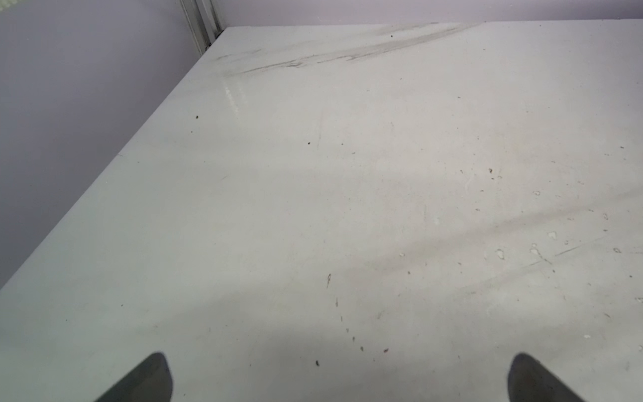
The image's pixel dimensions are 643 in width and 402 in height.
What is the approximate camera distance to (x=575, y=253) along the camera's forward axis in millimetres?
176

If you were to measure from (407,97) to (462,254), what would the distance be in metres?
0.15

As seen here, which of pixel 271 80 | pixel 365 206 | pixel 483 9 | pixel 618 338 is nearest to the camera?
pixel 618 338

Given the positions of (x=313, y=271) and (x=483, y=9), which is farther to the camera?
(x=483, y=9)

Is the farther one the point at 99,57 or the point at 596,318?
the point at 99,57

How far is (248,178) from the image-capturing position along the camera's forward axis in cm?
25.3

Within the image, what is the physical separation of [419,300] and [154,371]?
12.6cm

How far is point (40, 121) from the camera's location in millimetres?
293

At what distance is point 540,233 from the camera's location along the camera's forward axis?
0.19 metres

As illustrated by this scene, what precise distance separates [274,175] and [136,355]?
0.13 meters

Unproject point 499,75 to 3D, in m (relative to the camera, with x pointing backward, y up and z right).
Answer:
(-0.286, 0.106, 0.161)

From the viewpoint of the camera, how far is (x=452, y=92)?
28.1 cm

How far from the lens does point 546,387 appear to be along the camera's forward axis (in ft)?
0.26

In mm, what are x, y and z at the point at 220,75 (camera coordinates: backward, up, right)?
(-355, 124, -105)

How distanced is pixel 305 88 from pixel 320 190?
0.13m

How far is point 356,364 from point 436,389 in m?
0.04

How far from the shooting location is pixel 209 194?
0.25 metres

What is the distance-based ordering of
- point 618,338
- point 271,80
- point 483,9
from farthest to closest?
point 483,9 → point 271,80 → point 618,338

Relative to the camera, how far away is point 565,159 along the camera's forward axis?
0.22m

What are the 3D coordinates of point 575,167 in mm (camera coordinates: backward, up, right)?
(-211, 21, 170)

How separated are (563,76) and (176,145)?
33.8cm

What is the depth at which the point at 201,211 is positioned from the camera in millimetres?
239

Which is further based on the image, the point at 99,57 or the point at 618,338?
the point at 99,57
